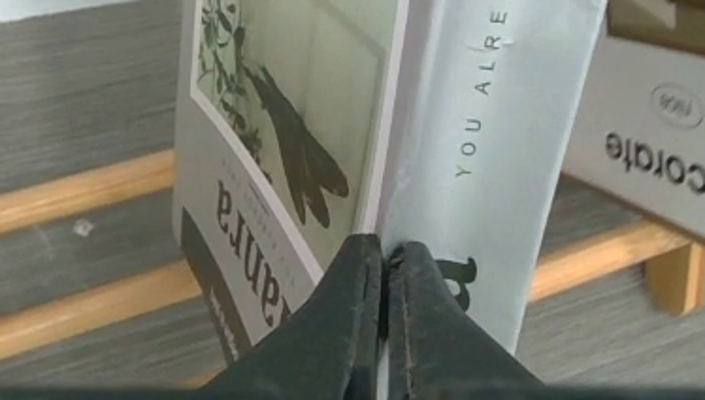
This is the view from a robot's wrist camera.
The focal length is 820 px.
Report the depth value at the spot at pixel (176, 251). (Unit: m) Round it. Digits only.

0.36

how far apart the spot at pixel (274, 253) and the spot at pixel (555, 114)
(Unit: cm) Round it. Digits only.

7

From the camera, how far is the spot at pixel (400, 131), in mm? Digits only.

137

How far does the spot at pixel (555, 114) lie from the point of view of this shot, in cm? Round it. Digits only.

14

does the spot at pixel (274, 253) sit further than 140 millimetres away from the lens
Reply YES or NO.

YES

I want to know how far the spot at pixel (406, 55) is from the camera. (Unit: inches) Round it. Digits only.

5

